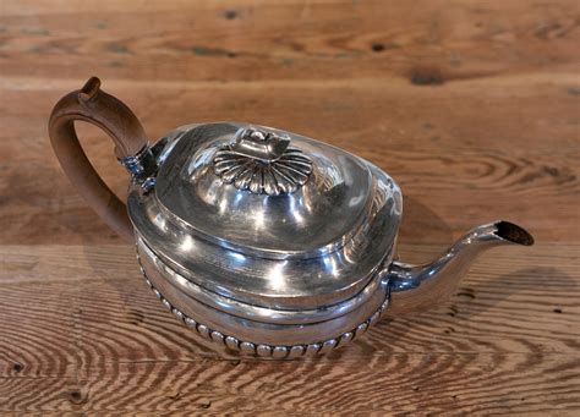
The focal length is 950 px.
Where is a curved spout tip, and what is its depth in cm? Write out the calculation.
Position in the image: (448, 267)
Edge pixels: (389, 308), (519, 226)
Size in the image = √((519 − 389)² + (308 − 226)²) = 154 px
True size ≈ 8.5 cm
Depth = focal length × true size ÷ size in the image = 950 × 8.5 ÷ 154 = 52.4 cm
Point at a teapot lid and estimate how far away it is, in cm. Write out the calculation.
Position in the image: (262, 190)
Edge pixels: (157, 175), (370, 204)
Size in the image = √((370 − 157)² + (204 − 175)²) = 215 px
True size ≈ 11.7 cm
Depth = focal length × true size ÷ size in the image = 950 × 11.7 ÷ 215 = 51.7 cm
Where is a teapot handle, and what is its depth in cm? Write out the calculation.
Position in the image: (76, 155)
Edge pixels: (85, 84), (125, 239)
Size in the image = √((125 − 85)² + (239 − 84)²) = 160 px
True size ≈ 9.0 cm
Depth = focal length × true size ÷ size in the image = 950 × 9.0 ÷ 160 = 53.4 cm
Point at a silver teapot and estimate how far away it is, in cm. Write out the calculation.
Position in the image: (262, 231)
Edge pixels: (56, 154), (446, 297)
Size in the image = √((446 − 56)² + (297 − 154)²) = 415 px
True size ≈ 22.6 cm
Depth = focal length × true size ÷ size in the image = 950 × 22.6 ÷ 415 = 51.7 cm
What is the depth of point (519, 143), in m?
0.70
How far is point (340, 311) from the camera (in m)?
0.51
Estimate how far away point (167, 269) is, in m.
0.52
